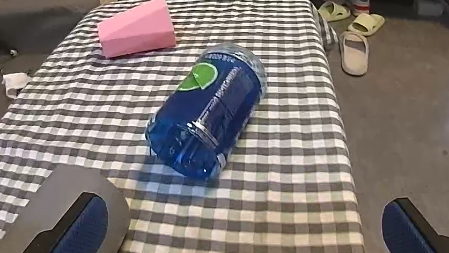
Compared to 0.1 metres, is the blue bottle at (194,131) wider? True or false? false
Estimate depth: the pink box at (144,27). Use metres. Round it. Its depth is about 0.39 metres.
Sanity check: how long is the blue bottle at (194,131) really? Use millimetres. Estimated 121 millimetres.
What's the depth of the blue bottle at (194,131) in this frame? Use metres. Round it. I'd estimate 0.23 metres.
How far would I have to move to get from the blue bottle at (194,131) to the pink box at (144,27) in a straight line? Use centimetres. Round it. Around 22 centimetres, point to point.
